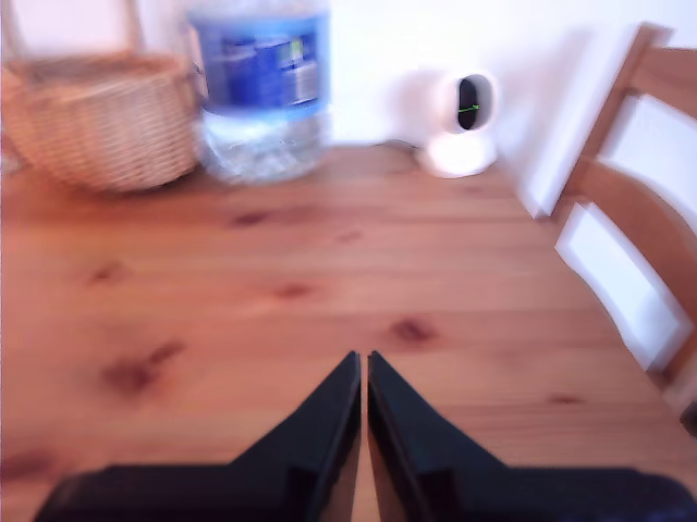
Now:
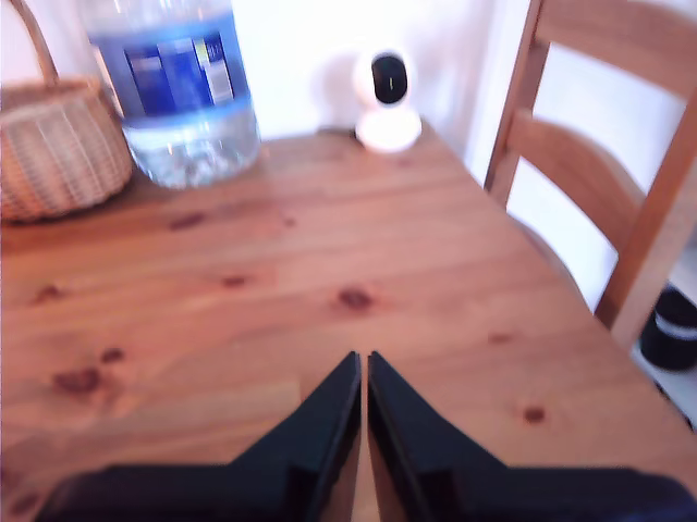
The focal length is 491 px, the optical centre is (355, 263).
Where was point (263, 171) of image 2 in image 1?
[327, 177]
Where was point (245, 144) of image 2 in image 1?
[315, 146]
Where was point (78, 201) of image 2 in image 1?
[149, 177]
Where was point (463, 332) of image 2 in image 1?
[522, 386]
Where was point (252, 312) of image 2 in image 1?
[307, 325]
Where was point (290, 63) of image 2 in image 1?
[371, 72]
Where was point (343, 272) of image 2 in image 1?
[402, 298]
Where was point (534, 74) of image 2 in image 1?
[620, 121]
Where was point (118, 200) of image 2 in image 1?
[184, 183]
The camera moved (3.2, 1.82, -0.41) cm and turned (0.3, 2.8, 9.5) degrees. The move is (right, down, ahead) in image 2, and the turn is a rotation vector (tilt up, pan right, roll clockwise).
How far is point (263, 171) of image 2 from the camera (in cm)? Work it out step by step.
Same point in image 1: (327, 177)
Lens distortion: small
Corrected for the turn = (327, 177) rotated by (-0.3, -2.8, -9.5) degrees = (289, 187)
Disparity in x = 289 - 263 = 26 px
Pixels from centre = 289 - 355 = -66 px
Depth = (focal length * move right - pixels from centre * move ahead) / disparity = (491 * 3.2 - (-66) * (-0.41)) / 26 = (1571.2 - 27.06) / 26 = 1544.14 / 26 = 59.4 cm
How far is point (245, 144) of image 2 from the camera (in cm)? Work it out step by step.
Same point in image 1: (315, 146)
Lens distortion: small
Corrected for the turn = (315, 146) rotated by (-0.3, -2.8, -9.5) degrees = (272, 158)
Disparity in x = 272 - 245 = 27 px
Pixels from centre = 272 - 355 = -83 px
Depth = (focal length * move right - pixels from centre * move ahead) / disparity = (491 * 3.2 - (-83) * (-0.41)) / 27 = (1571.2 - 34.03) / 27 = 1537.17 / 27 = 56.9 cm
